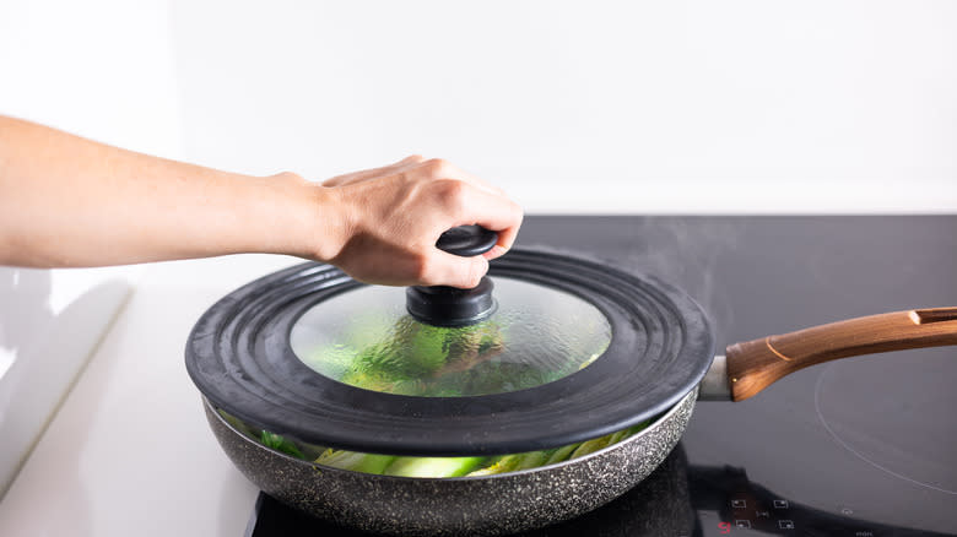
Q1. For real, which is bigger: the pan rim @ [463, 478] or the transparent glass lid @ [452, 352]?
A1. the pan rim

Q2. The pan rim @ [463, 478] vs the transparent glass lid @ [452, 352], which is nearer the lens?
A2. the pan rim

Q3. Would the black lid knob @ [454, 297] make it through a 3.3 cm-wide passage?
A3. no

